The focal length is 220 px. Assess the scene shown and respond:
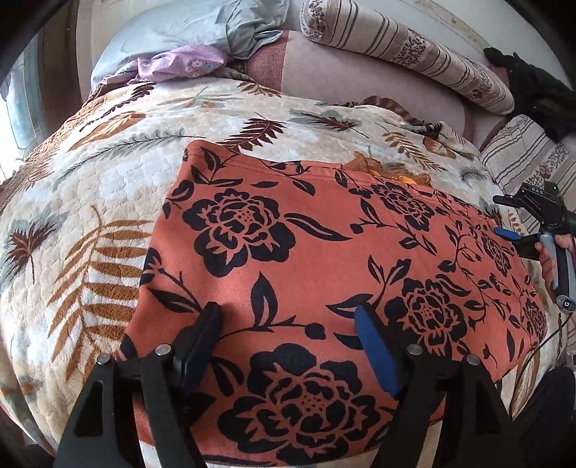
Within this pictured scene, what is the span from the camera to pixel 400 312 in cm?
12.8

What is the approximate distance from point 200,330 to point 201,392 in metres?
0.035

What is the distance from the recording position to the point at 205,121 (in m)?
0.290

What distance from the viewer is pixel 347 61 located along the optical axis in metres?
0.416

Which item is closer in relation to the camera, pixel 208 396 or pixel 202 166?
pixel 208 396

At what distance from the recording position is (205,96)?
37.2 cm

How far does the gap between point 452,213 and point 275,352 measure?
0.900 ft

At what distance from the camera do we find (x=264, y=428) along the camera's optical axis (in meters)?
0.078

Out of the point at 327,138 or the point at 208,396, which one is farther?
the point at 327,138

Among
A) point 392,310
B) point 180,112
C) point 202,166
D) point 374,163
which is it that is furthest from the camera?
point 180,112

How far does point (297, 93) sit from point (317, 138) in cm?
28.9

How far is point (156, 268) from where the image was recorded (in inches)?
4.48

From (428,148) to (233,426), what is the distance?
608 millimetres

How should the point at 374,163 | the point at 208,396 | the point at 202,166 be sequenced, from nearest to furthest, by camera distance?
the point at 208,396 < the point at 202,166 < the point at 374,163

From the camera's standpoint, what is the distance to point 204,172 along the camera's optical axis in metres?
0.178

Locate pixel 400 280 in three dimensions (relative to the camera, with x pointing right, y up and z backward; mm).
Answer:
(83, -25, -145)

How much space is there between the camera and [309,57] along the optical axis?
413 millimetres

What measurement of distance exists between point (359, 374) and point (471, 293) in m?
0.140

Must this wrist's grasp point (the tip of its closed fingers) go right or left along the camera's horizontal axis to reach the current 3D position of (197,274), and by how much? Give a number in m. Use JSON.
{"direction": "left", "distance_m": 0.051}

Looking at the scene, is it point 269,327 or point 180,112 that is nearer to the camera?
point 269,327

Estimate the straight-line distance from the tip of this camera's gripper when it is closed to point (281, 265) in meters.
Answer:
0.024

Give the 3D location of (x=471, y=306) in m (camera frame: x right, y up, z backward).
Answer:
(0.160, -0.052, -0.137)

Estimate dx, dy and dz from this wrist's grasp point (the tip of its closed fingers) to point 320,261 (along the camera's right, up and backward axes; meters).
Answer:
(0.022, 0.025, -0.013)

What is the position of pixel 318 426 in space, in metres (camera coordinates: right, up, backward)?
(0.015, -0.088, -0.082)

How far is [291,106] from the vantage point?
0.396 meters

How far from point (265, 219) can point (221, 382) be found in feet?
0.359

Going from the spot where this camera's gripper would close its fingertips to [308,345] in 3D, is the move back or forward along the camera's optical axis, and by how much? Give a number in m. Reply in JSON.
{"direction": "back", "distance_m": 0.022}
